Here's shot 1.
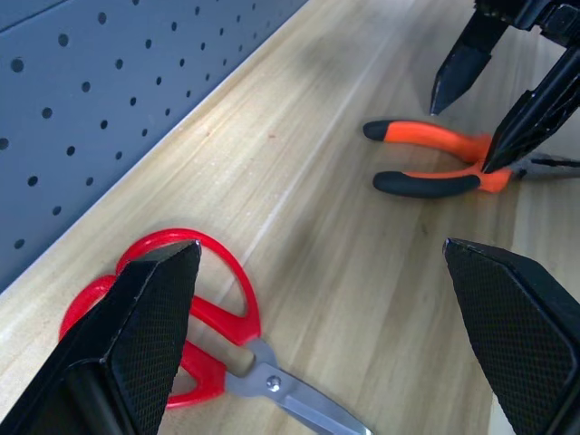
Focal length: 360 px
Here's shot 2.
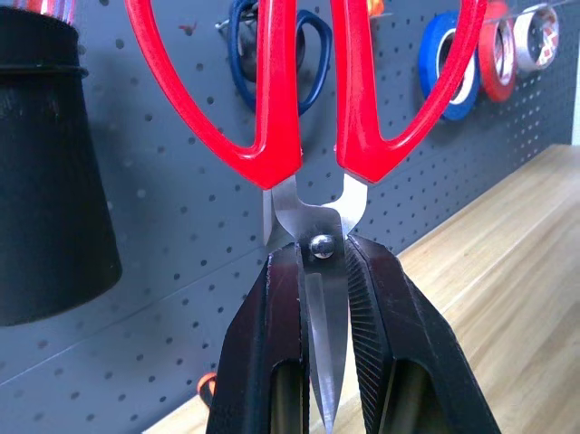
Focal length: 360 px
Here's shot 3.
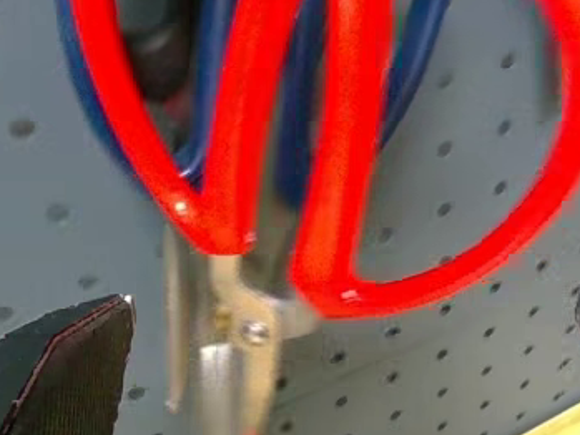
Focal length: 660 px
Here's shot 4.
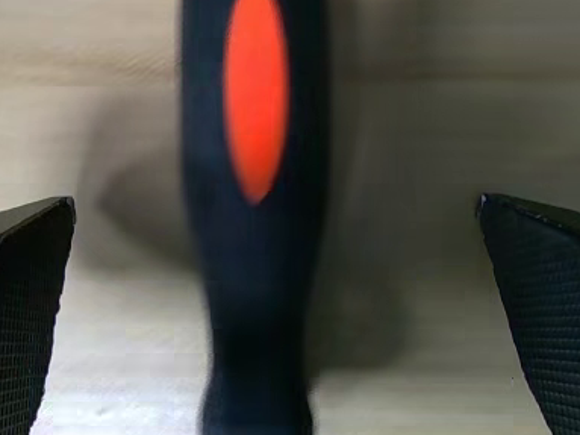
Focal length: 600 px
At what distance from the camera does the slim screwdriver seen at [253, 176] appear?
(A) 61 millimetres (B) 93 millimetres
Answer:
(B) 93 millimetres
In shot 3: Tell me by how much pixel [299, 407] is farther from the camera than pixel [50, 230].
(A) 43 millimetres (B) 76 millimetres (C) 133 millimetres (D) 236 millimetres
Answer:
(B) 76 millimetres
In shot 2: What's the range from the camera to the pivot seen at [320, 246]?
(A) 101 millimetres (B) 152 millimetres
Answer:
(A) 101 millimetres
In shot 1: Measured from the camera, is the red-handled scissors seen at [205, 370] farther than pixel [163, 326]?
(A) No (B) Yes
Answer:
(B) Yes
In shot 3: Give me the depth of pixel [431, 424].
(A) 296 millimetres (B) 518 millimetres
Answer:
(A) 296 millimetres
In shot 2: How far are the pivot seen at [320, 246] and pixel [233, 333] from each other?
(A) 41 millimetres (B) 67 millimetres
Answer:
(A) 41 millimetres
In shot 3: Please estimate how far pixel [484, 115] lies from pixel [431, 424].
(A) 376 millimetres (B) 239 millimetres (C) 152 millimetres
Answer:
(C) 152 millimetres
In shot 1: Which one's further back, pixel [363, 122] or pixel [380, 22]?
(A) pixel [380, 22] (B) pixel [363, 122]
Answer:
(A) pixel [380, 22]
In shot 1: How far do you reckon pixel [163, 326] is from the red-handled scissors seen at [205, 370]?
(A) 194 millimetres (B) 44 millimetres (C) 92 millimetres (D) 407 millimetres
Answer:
(C) 92 millimetres
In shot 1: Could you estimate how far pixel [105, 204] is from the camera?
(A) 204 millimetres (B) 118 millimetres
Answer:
(A) 204 millimetres
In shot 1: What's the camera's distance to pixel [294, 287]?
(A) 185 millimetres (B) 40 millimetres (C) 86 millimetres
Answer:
(A) 185 millimetres
